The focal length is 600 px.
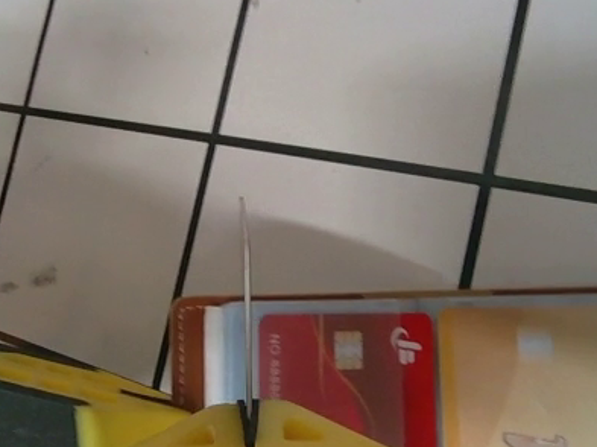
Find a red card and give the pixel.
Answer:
(348, 361)

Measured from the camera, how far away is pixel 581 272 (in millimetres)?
186

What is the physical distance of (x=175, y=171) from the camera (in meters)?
0.23

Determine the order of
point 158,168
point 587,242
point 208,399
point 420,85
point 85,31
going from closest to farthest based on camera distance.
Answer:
point 208,399 → point 587,242 → point 420,85 → point 158,168 → point 85,31

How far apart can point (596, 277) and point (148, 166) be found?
16.2cm

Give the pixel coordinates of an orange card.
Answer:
[558,411]

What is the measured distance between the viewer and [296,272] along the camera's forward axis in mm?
213

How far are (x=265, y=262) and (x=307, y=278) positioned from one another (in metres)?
0.02

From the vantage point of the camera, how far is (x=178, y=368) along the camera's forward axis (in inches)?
6.57

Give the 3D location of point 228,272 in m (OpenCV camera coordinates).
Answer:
(-0.026, 0.018, 0.221)

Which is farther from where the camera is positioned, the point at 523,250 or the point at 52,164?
the point at 52,164

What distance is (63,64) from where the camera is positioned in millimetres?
259

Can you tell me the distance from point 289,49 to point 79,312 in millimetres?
134

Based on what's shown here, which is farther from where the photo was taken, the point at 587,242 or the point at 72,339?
the point at 72,339

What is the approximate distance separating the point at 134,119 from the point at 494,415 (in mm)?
171

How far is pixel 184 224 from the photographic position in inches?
9.03

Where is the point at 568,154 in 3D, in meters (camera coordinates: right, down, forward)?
(0.082, -0.021, 0.191)

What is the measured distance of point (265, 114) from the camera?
224 mm

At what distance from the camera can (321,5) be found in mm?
223
